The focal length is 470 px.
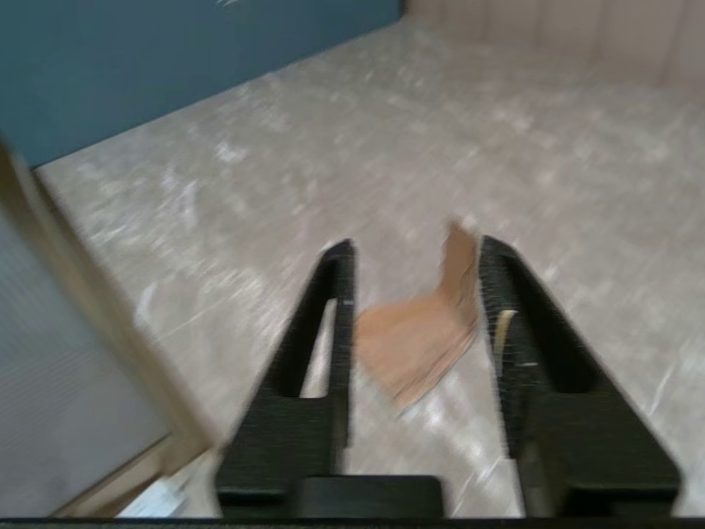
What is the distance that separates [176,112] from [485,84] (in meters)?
0.325

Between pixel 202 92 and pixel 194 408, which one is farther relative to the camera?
pixel 202 92

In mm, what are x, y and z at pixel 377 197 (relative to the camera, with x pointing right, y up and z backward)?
(20, 52, -374)

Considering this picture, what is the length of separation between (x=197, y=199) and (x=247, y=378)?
0.608ft

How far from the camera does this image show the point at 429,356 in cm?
26.4

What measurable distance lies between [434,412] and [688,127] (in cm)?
35.4

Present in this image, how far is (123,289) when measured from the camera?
0.332 metres

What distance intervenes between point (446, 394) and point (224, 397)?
0.390ft

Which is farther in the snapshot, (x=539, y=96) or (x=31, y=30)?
(x=539, y=96)

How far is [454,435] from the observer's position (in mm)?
229

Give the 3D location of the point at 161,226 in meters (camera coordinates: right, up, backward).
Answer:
(-0.146, 0.029, -0.376)

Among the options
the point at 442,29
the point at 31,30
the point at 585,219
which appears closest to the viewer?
the point at 585,219

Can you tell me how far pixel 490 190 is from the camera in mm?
365

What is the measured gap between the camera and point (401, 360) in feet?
0.867

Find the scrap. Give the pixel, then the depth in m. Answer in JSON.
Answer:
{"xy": [419, 338], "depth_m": 0.273}

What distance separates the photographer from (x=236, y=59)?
0.533 metres

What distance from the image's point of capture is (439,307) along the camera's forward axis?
0.286 m

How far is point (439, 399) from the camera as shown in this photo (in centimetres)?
24.4
